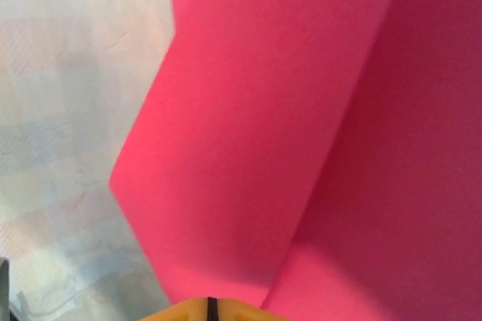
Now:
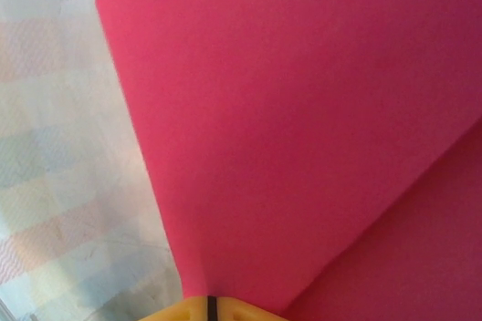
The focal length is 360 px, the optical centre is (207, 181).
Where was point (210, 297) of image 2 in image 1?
on the gripper
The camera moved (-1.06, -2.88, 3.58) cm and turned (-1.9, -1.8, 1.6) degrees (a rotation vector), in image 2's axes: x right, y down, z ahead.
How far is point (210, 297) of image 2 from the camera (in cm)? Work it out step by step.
Same point in image 1: it moves with the camera, so can't triangulate
Depth: about 8.8 cm
